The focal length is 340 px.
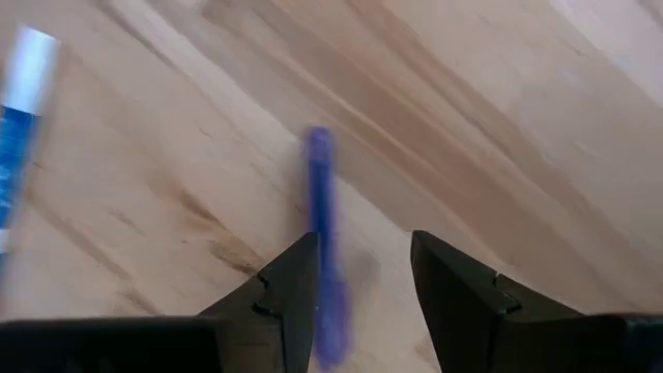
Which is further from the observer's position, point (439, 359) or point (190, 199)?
point (190, 199)

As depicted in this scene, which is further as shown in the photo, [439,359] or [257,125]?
[257,125]

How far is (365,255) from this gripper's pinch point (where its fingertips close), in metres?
0.02

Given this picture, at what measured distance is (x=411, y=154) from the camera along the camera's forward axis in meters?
0.12

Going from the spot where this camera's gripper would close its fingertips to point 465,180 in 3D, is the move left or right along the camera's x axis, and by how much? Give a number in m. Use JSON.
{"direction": "right", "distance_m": 0.036}

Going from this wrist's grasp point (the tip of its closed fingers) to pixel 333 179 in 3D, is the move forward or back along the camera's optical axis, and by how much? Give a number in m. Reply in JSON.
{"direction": "forward", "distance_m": 0.020}

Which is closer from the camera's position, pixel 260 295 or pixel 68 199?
pixel 260 295

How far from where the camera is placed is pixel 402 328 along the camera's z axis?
0.441 feet

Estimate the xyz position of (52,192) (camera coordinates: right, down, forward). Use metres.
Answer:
(-0.124, 0.002, 0.145)

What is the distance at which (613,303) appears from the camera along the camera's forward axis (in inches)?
4.87

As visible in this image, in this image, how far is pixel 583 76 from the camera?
0.376ft

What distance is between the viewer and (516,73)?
11.7 centimetres

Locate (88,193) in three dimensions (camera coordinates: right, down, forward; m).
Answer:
(-0.107, 0.003, 0.143)

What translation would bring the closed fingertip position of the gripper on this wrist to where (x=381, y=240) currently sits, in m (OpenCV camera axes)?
(0.006, 0.002, 0.021)

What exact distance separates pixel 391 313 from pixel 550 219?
0.228ft

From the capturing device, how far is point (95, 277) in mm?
148

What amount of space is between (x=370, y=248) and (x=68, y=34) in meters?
0.15

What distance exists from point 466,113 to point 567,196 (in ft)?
0.15

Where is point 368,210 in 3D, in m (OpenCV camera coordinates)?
(0.011, 0.009, 0.130)

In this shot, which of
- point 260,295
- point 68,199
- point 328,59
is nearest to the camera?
point 260,295

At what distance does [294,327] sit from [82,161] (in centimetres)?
12.9

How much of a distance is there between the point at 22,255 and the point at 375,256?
15.9 cm

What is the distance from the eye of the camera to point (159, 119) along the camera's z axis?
0.14 m

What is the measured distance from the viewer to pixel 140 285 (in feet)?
0.48

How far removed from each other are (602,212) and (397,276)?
0.08 m

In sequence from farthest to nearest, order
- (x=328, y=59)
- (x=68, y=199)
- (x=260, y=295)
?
(x=68, y=199) > (x=328, y=59) > (x=260, y=295)

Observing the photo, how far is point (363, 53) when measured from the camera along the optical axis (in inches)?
4.81
